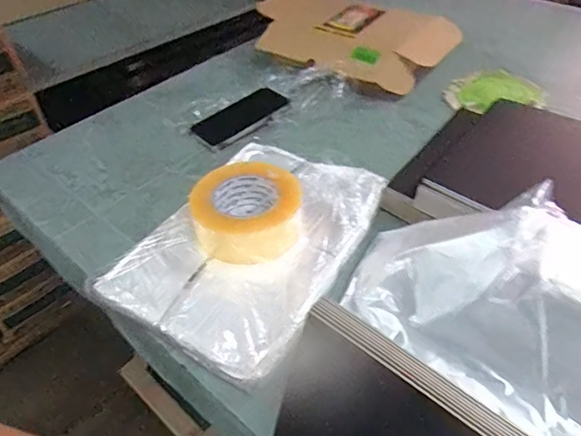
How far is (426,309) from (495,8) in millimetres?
879

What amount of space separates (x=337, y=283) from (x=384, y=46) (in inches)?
18.96

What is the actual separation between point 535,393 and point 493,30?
2.692 ft

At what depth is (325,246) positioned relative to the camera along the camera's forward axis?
20.73 inches

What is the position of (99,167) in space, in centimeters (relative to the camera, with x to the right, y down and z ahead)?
(-30.8, -8.1, 73.0)

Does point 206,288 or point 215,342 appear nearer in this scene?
point 215,342

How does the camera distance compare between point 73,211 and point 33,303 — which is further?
point 33,303

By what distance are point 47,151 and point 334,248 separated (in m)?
0.57

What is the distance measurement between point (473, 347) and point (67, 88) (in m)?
1.33

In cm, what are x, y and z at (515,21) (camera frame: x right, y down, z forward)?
(49.4, -43.1, 101.0)

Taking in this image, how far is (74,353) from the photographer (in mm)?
1486

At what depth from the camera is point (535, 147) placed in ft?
2.12

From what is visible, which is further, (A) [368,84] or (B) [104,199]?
(A) [368,84]

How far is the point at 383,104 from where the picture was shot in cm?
77.4

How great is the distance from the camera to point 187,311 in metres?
0.48

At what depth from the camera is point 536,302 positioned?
0.40 meters

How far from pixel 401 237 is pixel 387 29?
0.50 metres

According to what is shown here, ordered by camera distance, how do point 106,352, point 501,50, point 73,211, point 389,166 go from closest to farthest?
point 73,211 < point 389,166 < point 501,50 < point 106,352

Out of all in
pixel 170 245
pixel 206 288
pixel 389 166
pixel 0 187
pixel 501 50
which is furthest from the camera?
pixel 501 50

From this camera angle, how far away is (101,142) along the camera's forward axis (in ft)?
2.55

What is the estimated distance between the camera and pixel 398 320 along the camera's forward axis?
1.561 feet

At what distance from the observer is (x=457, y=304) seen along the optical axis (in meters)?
0.44

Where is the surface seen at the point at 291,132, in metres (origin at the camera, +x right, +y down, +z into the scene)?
(0.002, -0.140, 0.747)
